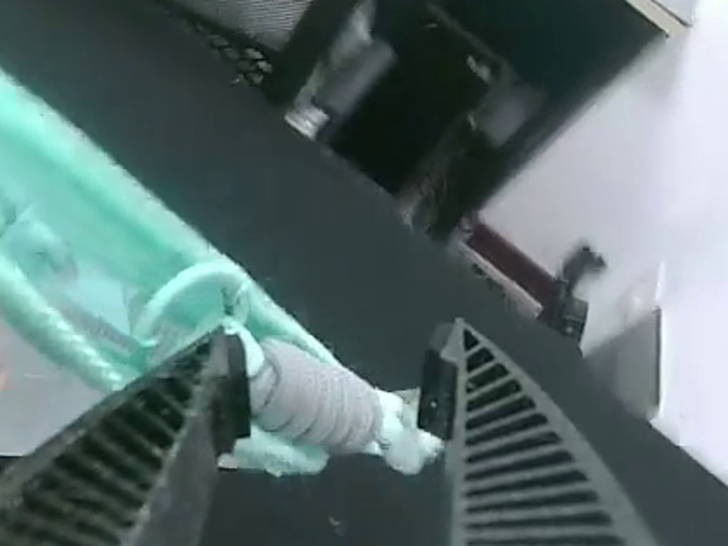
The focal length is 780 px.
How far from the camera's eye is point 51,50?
40.0 centimetres

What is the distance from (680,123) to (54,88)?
1340 mm

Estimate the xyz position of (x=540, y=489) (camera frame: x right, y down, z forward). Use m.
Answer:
(0.021, 0.026, 0.098)

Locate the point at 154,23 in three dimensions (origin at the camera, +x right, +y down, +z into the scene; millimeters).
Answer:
(-127, -153, 464)

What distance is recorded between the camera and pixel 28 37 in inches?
15.66

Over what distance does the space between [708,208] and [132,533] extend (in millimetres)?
1604

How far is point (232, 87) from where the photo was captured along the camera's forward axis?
46.7 cm

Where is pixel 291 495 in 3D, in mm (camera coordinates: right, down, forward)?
(-30, 90, 321)

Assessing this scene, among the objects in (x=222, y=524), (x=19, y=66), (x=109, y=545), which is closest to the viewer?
(x=109, y=545)

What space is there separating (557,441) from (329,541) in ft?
0.766

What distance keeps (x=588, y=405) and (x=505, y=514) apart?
1.262 ft

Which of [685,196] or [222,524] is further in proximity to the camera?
[685,196]

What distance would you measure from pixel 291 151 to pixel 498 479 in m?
0.376

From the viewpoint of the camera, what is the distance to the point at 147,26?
1.501ft

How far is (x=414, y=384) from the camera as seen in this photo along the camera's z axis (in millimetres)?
398

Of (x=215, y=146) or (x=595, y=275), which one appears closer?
(x=215, y=146)

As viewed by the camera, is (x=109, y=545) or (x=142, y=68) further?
(x=142, y=68)

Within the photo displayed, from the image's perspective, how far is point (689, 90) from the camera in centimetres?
146.6

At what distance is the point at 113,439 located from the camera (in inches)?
4.01

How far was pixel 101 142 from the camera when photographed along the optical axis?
38.1 cm

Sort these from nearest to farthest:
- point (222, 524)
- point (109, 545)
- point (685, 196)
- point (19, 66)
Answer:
point (109, 545) < point (222, 524) < point (19, 66) < point (685, 196)

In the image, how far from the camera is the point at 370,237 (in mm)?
449
